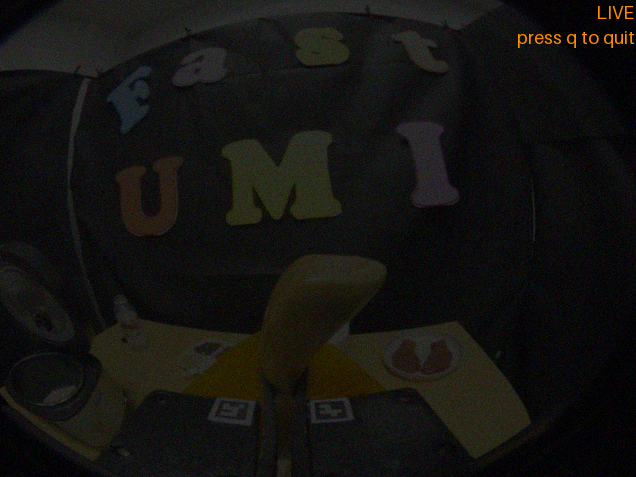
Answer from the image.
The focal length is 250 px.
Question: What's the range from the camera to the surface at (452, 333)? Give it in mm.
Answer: 586mm

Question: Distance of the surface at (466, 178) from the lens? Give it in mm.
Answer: 674mm

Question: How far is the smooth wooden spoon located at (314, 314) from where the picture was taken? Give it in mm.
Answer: 78mm

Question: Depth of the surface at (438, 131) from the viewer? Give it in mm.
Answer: 656mm

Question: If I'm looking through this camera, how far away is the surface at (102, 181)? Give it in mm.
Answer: 663mm

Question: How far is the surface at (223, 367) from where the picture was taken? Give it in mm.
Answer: 94mm

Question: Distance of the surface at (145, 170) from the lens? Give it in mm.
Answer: 694mm

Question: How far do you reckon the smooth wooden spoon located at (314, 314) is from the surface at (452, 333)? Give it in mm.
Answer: 705mm

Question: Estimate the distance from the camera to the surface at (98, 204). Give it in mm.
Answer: 669mm

